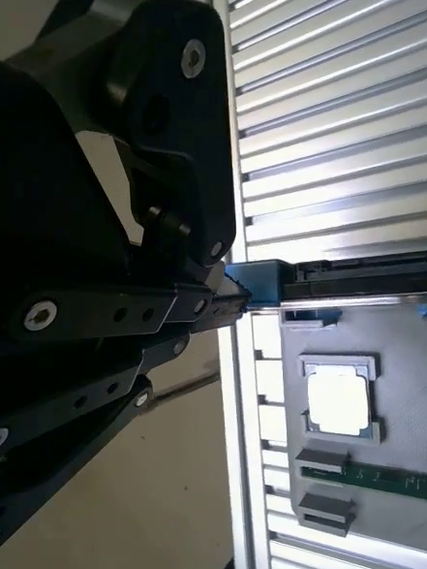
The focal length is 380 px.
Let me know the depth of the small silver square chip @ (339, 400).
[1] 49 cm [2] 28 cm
[2]
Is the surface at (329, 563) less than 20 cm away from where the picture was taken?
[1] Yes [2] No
[2]
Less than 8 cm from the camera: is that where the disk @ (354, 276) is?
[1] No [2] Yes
[1]
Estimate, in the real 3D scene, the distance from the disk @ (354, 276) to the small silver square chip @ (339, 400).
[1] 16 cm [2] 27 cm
[1]
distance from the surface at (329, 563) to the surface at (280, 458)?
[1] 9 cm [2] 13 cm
[1]
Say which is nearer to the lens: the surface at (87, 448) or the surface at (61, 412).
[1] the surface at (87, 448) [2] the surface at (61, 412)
[2]
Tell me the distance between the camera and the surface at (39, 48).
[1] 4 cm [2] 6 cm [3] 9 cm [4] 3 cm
[2]
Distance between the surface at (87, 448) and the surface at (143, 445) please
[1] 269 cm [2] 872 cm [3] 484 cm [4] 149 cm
[4]
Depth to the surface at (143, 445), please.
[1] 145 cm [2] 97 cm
[1]
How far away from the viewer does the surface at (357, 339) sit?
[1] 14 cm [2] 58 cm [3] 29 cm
[3]
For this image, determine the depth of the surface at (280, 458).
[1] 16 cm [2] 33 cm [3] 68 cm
[2]
